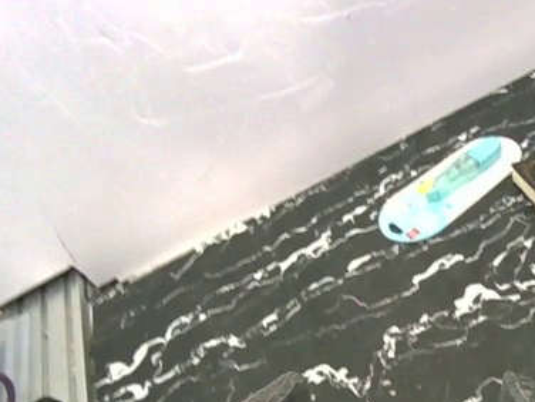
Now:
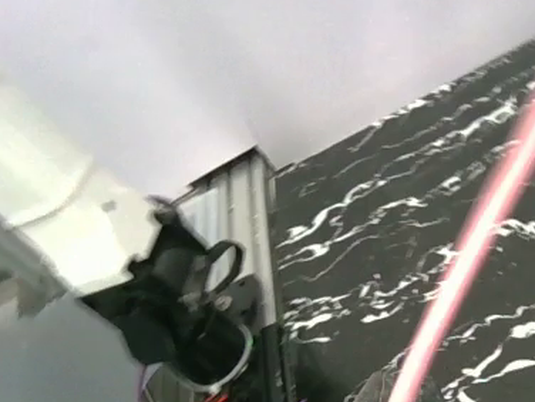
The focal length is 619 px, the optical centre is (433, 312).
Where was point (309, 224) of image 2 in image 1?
[129, 361]
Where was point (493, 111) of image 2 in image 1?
[309, 244]
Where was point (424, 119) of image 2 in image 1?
[245, 247]
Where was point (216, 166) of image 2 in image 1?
[29, 286]
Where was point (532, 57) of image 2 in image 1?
[347, 187]
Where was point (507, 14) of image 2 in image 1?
[324, 139]
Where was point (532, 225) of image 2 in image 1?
[343, 373]
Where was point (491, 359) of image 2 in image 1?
out of view
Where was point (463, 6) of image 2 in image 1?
[280, 133]
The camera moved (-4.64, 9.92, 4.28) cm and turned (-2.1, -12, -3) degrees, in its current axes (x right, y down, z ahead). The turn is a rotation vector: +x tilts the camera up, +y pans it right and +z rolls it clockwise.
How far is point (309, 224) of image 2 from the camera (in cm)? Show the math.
In image 1: (129, 361)
Lens distortion: small
With the camera's turn undone = (129, 361) rotated by (2.1, 12, 3) degrees = (276, 324)
Shift in y = 324 − 224 = 100 px
Pixels from centre = 324 − 312 = 12 px
Depth = (focal length × move down − pixels from centre × move ahead) / shift = (619 × 9.92 − 12 × 4.28) / 100 = (6140.48 − 51.36) / 100 = 6089.12 / 100 = 60.9 cm
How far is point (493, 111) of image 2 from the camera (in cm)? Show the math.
In image 1: (309, 244)
Lens distortion: small
With the camera's turn undone = (309, 244) rotated by (2.1, 12, 3) degrees = (444, 219)
Shift in y = 219 − 111 = 108 px
Pixels from centre = 219 − 312 = -93 px
Depth = (focal length × move down − pixels from centre × move ahead) / shift = (619 × 9.92 − (-93) × 4.28) / 108 = (6140.48 − (-398.04)) / 108 = 6538.52 / 108 = 60.5 cm
